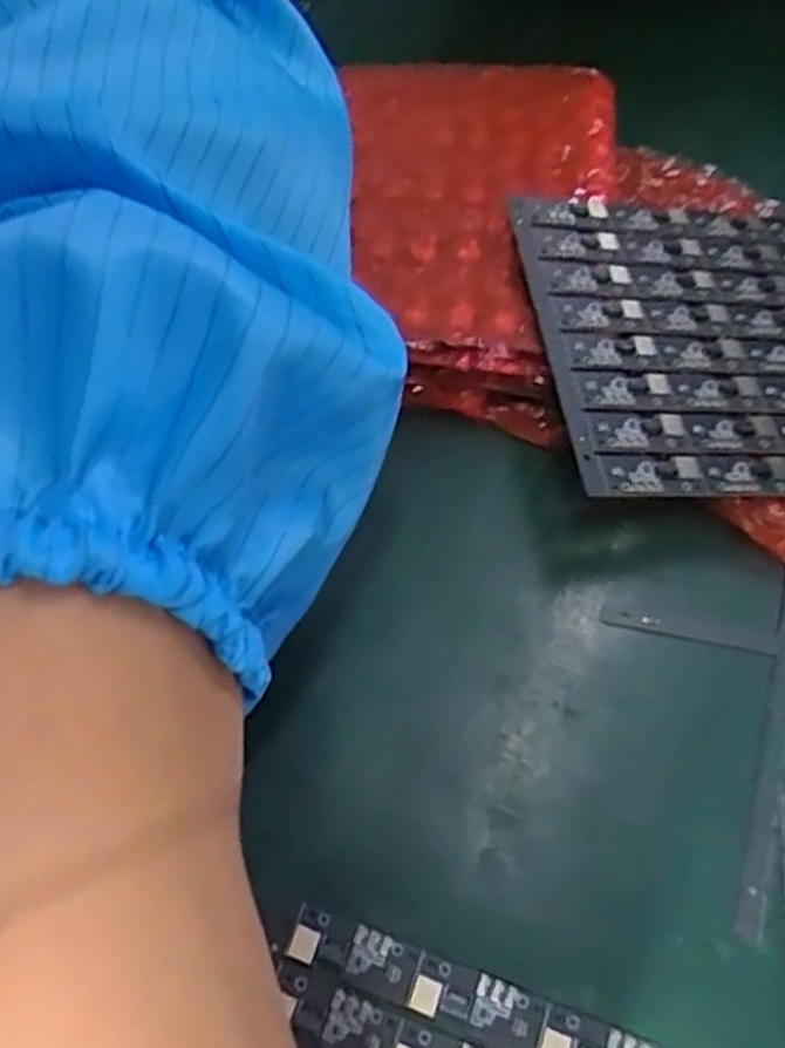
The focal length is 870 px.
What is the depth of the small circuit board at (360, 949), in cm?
16.8
